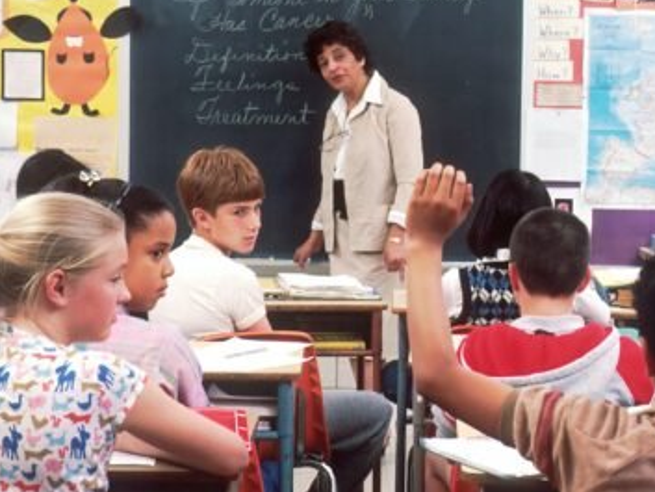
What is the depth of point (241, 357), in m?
3.551
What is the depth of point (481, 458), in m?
2.504
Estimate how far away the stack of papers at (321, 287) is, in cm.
499.2
